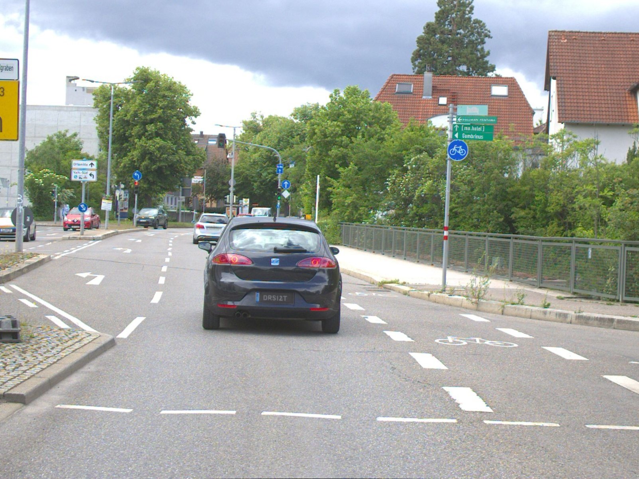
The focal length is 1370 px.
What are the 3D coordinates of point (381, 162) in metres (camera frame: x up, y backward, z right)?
(3.56, -63.78, 2.89)

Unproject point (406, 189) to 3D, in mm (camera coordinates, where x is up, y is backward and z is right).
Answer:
(2266, -62299, 3947)

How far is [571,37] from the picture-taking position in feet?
237

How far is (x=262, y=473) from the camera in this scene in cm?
800

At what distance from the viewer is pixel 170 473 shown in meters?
7.92

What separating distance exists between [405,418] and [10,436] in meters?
2.97

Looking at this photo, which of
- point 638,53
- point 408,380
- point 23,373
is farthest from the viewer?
point 638,53

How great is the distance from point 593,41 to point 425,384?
203 feet

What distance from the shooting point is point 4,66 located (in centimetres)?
1384

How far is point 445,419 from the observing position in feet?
33.9

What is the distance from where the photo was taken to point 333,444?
8978 mm

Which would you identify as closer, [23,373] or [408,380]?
[23,373]

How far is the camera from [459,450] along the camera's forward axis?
9.01 metres

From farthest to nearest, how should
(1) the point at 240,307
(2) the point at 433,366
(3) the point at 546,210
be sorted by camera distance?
1. (3) the point at 546,210
2. (1) the point at 240,307
3. (2) the point at 433,366

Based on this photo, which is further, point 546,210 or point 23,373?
point 546,210

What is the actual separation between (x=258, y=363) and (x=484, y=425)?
156 inches

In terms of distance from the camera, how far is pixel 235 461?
8.28 m

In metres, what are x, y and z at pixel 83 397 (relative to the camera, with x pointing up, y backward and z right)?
(-1.23, -10.74, -1.85)

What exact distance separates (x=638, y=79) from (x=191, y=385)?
198 feet

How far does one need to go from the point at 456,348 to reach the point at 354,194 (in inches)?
1958

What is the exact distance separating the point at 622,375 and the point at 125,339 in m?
5.44

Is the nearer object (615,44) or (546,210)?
(546,210)

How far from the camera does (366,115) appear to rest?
6952 centimetres
